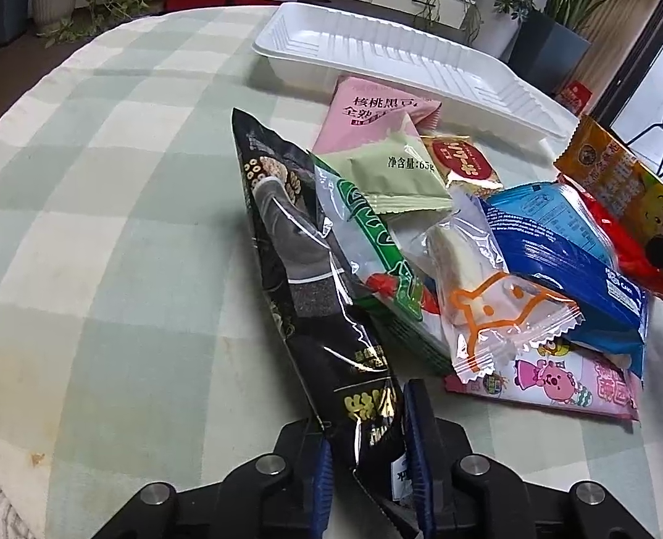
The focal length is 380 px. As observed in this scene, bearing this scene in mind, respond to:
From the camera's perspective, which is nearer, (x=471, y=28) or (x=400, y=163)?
(x=400, y=163)

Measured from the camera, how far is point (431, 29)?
1750 mm

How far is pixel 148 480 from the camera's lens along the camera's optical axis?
94 millimetres

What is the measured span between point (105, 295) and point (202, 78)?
0.191 metres

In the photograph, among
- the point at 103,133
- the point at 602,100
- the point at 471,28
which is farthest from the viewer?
the point at 602,100

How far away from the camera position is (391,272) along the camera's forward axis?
114 millimetres

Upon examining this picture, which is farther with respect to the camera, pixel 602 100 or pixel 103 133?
pixel 602 100

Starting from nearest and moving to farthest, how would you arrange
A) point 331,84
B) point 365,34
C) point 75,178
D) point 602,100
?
point 75,178 → point 331,84 → point 365,34 → point 602,100

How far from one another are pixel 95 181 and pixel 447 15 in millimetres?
2138

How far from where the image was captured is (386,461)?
85mm

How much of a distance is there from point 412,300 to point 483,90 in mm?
363

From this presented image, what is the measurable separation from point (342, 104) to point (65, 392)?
0.211m

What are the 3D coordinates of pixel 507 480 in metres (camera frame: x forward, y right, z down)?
(0.062, 0.035, 0.042)

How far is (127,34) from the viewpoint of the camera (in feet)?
0.955

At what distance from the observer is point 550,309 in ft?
0.372

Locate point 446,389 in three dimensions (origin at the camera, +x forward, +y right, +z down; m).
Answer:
(0.135, 0.043, 0.045)

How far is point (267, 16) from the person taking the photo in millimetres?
385

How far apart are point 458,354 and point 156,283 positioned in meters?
0.112

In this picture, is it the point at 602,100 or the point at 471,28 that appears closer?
the point at 471,28

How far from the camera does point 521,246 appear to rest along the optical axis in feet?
0.499

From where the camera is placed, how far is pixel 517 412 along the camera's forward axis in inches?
5.33

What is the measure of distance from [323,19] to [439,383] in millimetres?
398

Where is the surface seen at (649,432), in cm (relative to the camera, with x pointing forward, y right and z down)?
(13.9, 17.1, 8.7)
